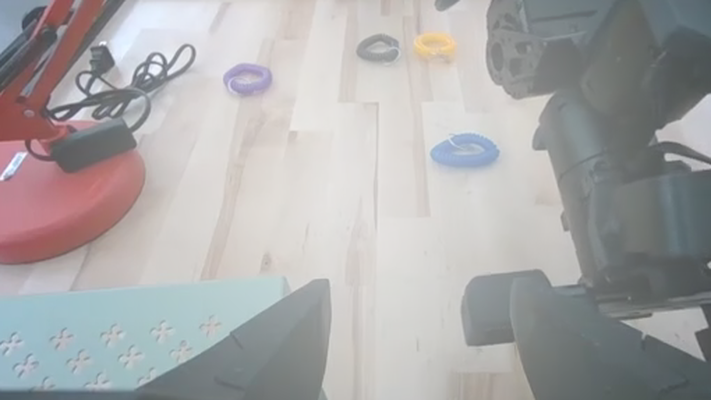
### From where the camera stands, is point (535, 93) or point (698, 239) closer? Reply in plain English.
For point (535, 93) versus point (698, 239), closer to the camera is point (698, 239).

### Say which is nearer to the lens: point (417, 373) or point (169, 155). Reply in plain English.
Of point (417, 373) and point (169, 155), the one in front from the camera's view is point (417, 373).

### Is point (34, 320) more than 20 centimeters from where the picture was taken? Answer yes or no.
no

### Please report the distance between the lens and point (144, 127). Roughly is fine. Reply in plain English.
Along the camera's viewing axis, point (144, 127) is 47 centimeters out.

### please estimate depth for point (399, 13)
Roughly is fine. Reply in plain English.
The camera is separated from point (399, 13) by 60 centimeters.

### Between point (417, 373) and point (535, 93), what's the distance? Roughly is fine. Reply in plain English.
Point (417, 373) and point (535, 93) sit about 19 centimeters from each other.

